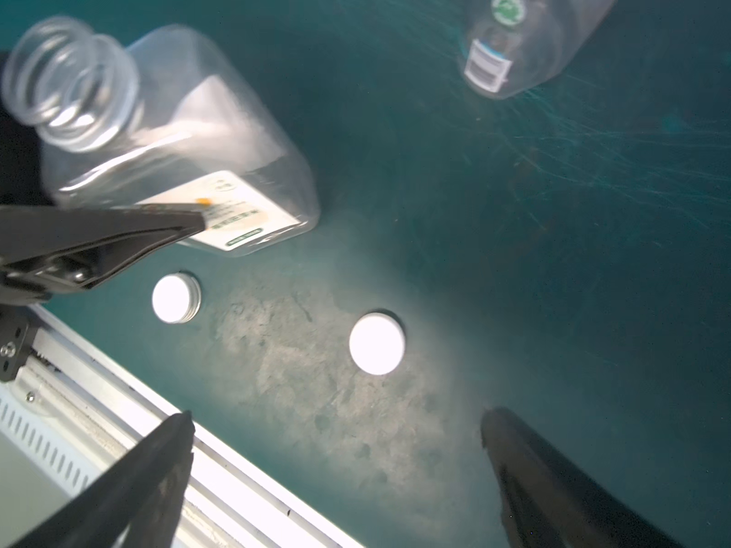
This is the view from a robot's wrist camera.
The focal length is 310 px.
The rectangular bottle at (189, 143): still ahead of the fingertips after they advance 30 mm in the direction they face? Yep.
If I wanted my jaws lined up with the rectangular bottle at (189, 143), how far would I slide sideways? 58 mm left.
